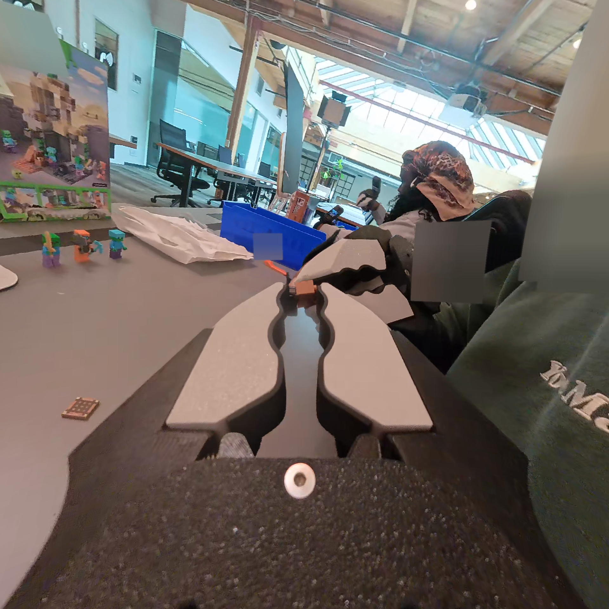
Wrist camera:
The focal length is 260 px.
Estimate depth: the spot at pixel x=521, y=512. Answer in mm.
About 49mm.
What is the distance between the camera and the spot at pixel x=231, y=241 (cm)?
I'd estimate 65.2cm.
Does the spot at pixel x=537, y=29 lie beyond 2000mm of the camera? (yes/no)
yes
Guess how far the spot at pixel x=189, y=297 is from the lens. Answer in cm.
Somewhere near 38.4cm.
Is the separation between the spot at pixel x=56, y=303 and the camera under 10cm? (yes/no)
no
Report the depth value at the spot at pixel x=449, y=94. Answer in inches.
Maybe 151.2in.
